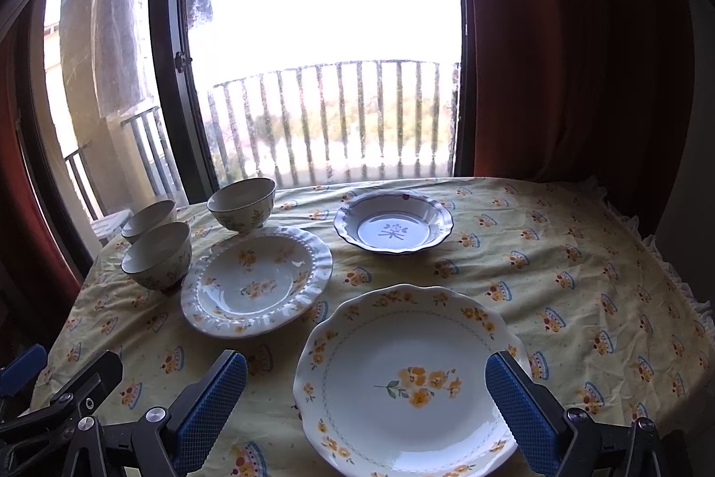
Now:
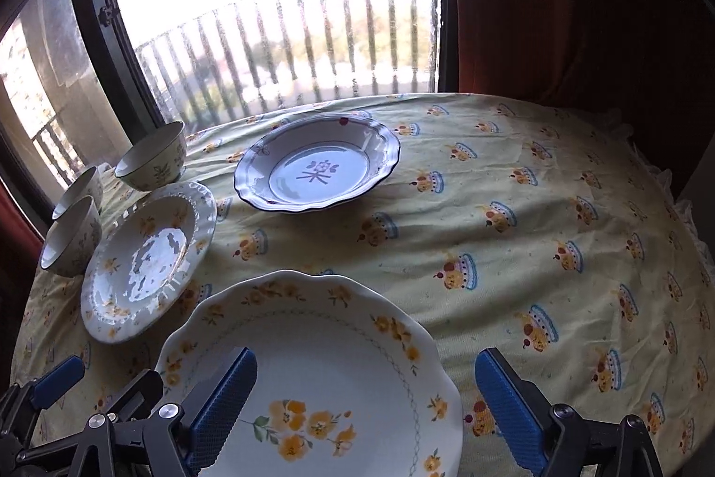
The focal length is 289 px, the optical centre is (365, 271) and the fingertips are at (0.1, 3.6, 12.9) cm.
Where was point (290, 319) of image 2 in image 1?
[406, 316]
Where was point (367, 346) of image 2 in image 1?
[459, 329]
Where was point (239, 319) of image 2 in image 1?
[369, 317]
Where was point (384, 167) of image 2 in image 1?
[445, 229]
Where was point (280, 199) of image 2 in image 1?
[373, 247]
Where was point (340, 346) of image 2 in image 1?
[441, 331]
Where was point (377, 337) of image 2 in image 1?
[466, 322]
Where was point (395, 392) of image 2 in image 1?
[481, 353]
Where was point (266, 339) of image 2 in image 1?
[389, 329]
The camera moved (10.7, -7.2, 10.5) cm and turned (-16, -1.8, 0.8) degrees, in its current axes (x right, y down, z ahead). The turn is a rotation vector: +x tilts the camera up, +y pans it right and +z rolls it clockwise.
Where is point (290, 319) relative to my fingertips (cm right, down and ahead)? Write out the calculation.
Same point in image 1: (406, 316)
Lens distortion: small
Without the rotation = (406, 316) rotated by (16, 1.8, -0.8) degrees = (415, 234)
Parallax in x = 415 - 290 = 125 px
Pixels from centre = 415 - 365 = 50 px
Depth = (focal length * move right - pixels from centre * move ahead) / parallax = (289 * 10.7 - 50 * 10.5) / 125 = (3092.3 - 525) / 125 = 2567.3 / 125 = 20.5 cm
Right of the camera ≈ -5.5 cm
Down from the camera ≈ 3.5 cm
From the fingertips = (right, down, depth) - fingertips = (-5.5, 3.5, 20.5) - (0.1, 3.6, 12.9) = (-5.6, -0.1, 7.6) cm
Between the fingers? no
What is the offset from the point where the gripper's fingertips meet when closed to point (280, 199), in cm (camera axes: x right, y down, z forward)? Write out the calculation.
Same point in image 1: (373, 247)
Lens distortion: small
Without the rotation = (373, 247) rotated by (16, 1.8, -0.8) degrees = (382, 161)
Parallax in x = 382 - 280 = 102 px
Pixels from centre = 382 - 365 = 17 px
Depth = (focal length * move right - pixels from centre * move ahead) / parallax = (289 * 10.7 - 17 * 10.5) / 102 = (3092.3 - 178.5) / 102 = 2913.8 / 102 = 28.6 cm
Right of the camera ≈ -8.8 cm
Down from the camera ≈ -7.5 cm
From the fingertips = (right, down, depth) - fingertips = (-8.8, -7.5, 28.6) - (0.1, 3.6, 12.9) = (-8.9, -11.1, 15.7) cm
Between the fingers? no
